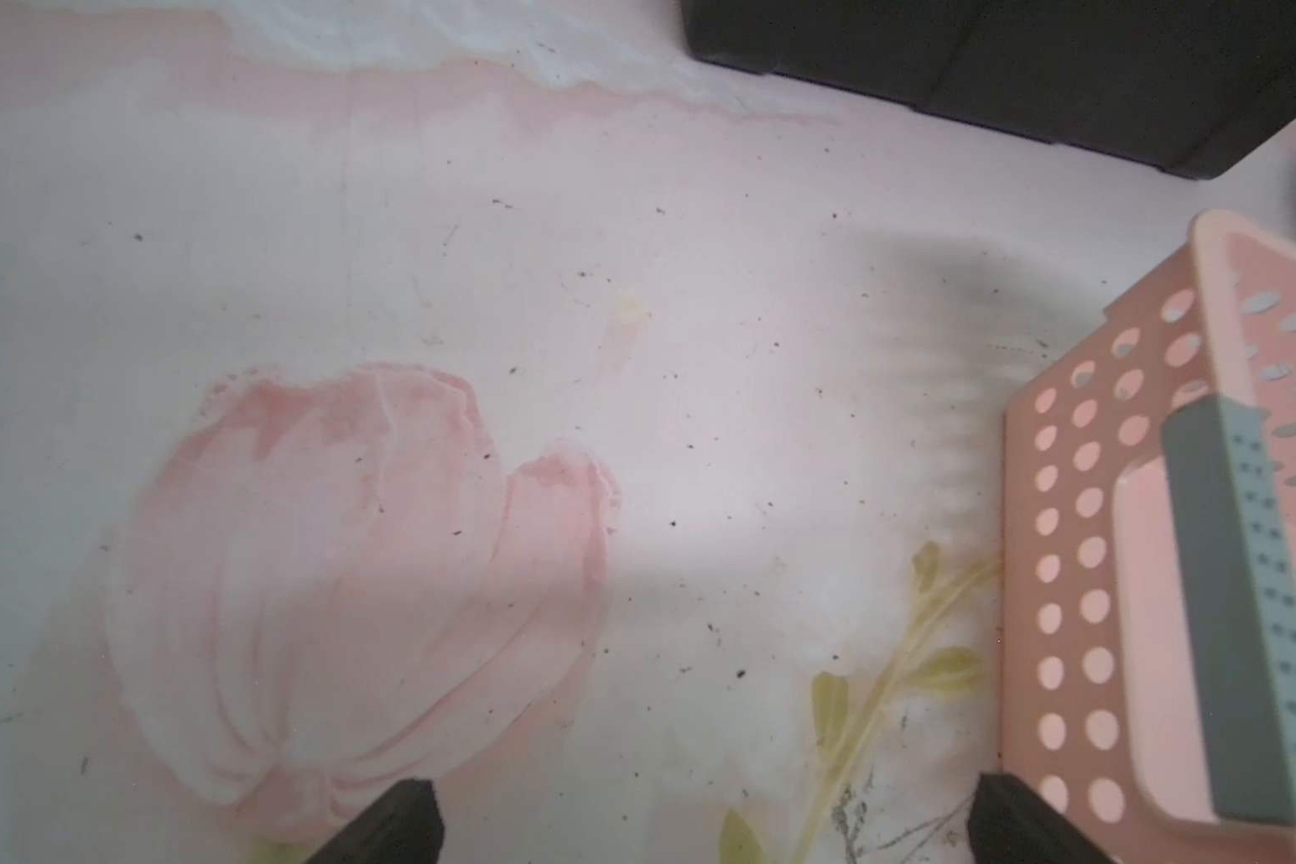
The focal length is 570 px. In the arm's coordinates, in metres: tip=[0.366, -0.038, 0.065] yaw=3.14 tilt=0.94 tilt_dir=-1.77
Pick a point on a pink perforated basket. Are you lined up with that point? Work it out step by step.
Pink perforated basket: pixel (1069, 568)
Spot straight below the gripper: (654, 801)
Offset right in the image ≈ 0.113 m
Offset up in the image ≈ 0.054 m
Image right, in the arm's axes = (cos(yaw), sin(yaw)) = (cos(3.14), sin(3.14)) = (-1.000, 0.002)
Image up, in the arm's axes = (-sin(yaw), cos(yaw)) = (-0.002, -1.000)
Move = offset right * image right + offset up * image up = 0.113 * (-1.000, 0.002) + 0.054 * (-0.002, -1.000) = (-0.113, -0.054) m
Goal = tip + move = (0.366, -0.038) + (-0.113, -0.054) = (0.253, -0.092) m
Distance to move = sqrt((-0.113)^2 + (-0.054)^2) = 0.125 m
Lined up (within 0.02 m)? 0.125 >= 0.02, so no
